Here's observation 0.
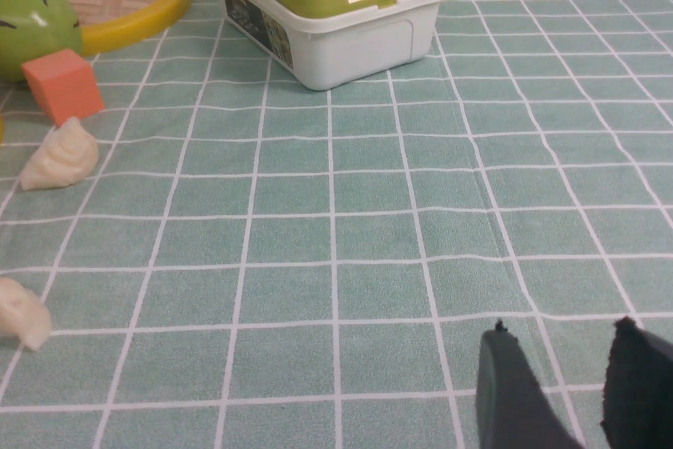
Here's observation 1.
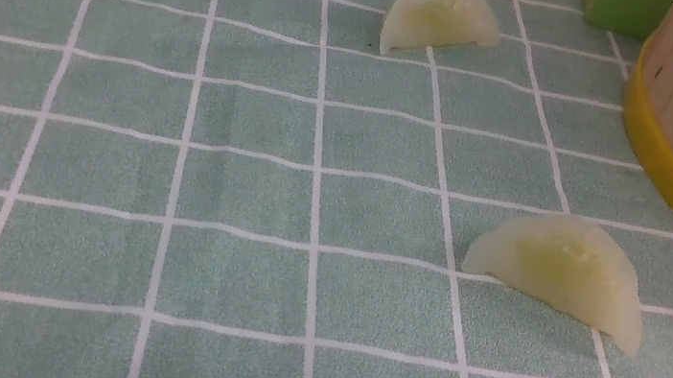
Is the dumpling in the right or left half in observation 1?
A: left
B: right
B
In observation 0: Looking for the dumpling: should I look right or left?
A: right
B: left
B
